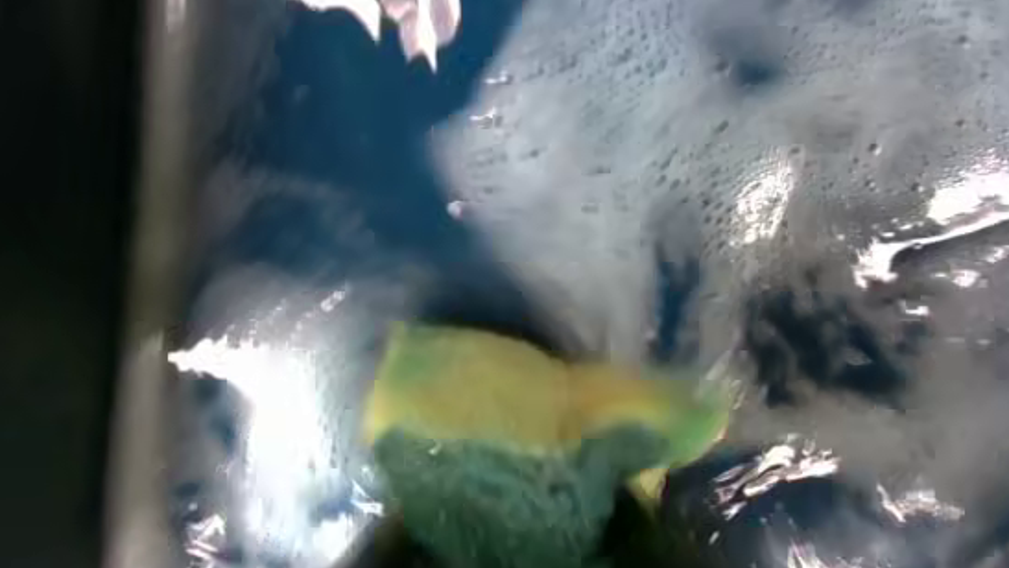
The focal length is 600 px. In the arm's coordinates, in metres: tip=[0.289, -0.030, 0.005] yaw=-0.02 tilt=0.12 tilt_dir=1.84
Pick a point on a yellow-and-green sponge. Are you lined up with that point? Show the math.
Yellow-and-green sponge: at (522, 426)
Going straight down, the gripper lands at: (517, 511)
Offset right in the picture: about 0.002 m
Offset up in the picture: about 0.021 m
Picture right, in the arm's axes = (cos(yaw), sin(yaw)) = (cos(-0.02), sin(-0.02)) = (1.000, -0.020)
Picture up, in the arm's axes = (-sin(yaw), cos(yaw)) = (0.020, 1.000)
Move = offset right * picture right + offset up * picture up = 0.002 * (1.000, -0.020) + 0.021 * (0.020, 1.000) = (0.002, 0.021) m
New position = tip + move = (0.289, -0.030) + (0.002, 0.021) = (0.291, -0.009) m
Length of the move = sqrt(0.002^2 + 0.021^2) = 0.021 m
Lined up (within 0.02 m)? 0.021 >= 0.02, so no
